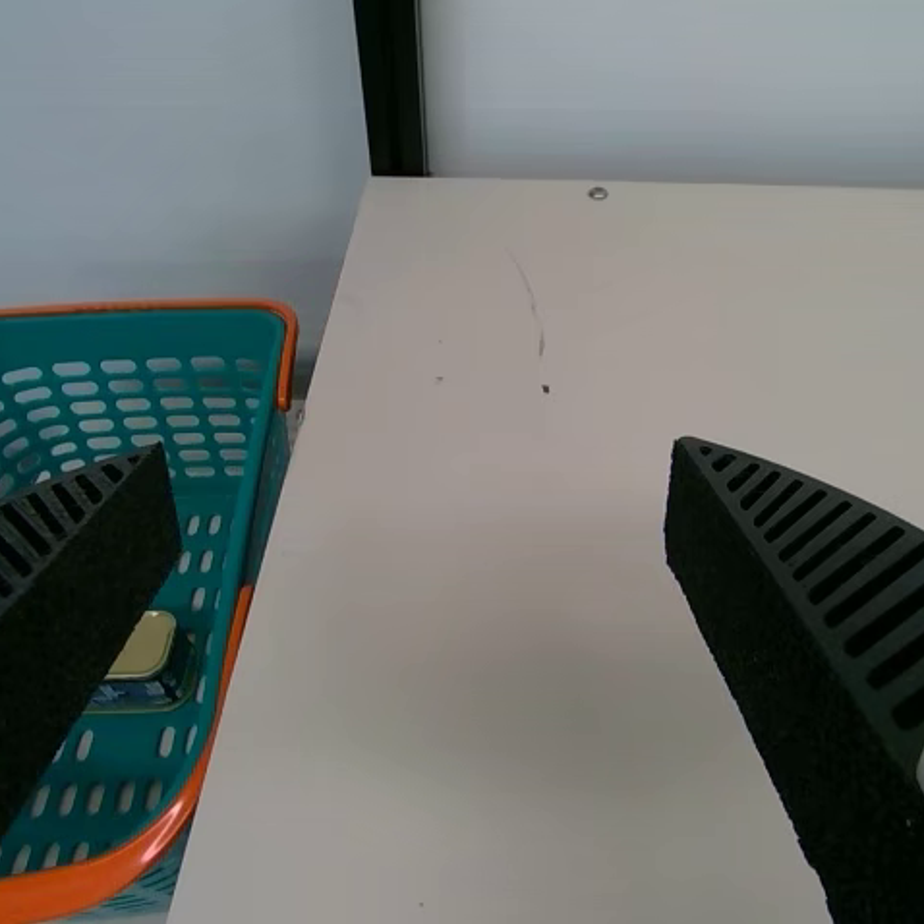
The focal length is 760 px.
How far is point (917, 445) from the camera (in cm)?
38.3
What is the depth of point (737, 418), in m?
0.398
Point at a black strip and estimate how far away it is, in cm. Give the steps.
Location: (389, 33)
Edge pixels: (364, 89), (420, 86)
Apparent size = sqrt((420 - 364)^2 + (89 - 86)^2) = 56 px
True size: about 3.9 cm
Distance from the camera = focal length * true size / apparent size = 760 * 3.9 / 56 = 52.9 cm
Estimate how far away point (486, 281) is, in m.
0.479
